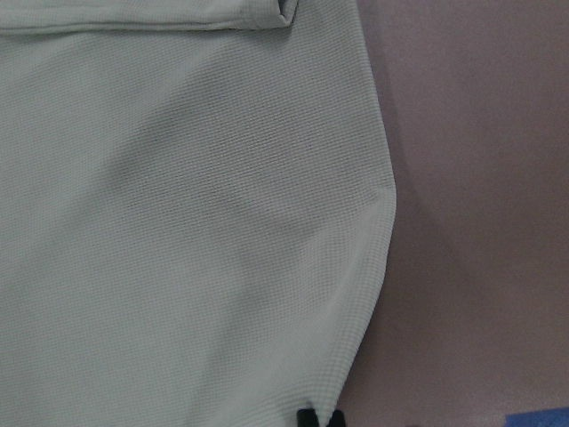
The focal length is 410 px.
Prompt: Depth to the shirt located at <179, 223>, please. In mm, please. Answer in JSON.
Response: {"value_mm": 247}

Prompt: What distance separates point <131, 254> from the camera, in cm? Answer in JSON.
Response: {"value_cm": 25.1}

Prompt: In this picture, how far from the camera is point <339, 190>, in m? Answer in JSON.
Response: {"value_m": 0.233}

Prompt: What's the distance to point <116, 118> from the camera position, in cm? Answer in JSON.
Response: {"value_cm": 25.7}

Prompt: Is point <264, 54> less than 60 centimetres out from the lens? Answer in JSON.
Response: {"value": true}

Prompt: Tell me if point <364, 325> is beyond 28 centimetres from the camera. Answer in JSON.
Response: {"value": false}

